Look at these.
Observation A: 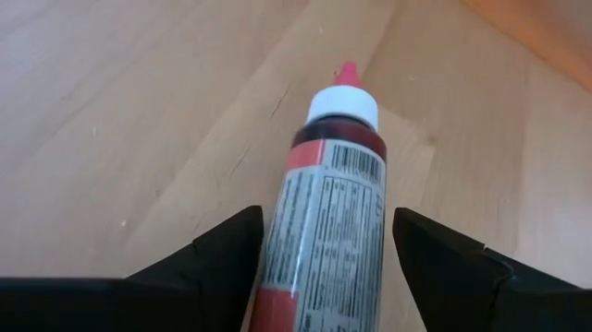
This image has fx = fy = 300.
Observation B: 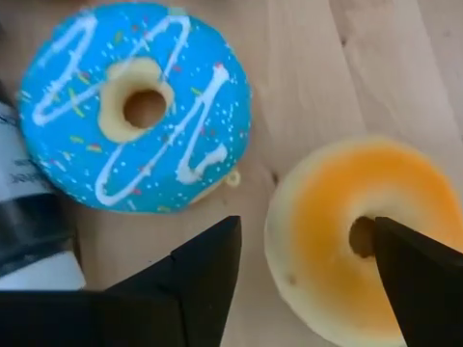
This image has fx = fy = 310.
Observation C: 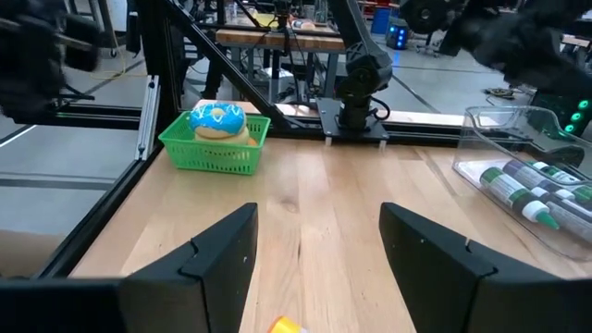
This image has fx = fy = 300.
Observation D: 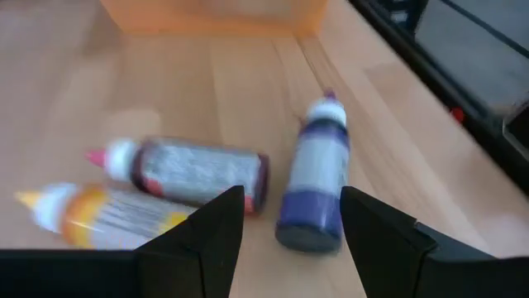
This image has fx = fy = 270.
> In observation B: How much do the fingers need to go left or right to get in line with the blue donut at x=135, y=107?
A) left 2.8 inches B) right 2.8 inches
A
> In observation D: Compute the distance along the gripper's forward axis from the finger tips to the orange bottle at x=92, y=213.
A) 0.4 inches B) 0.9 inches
B
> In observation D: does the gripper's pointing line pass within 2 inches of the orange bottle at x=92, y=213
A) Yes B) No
B
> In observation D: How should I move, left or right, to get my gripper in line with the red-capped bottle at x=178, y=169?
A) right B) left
B
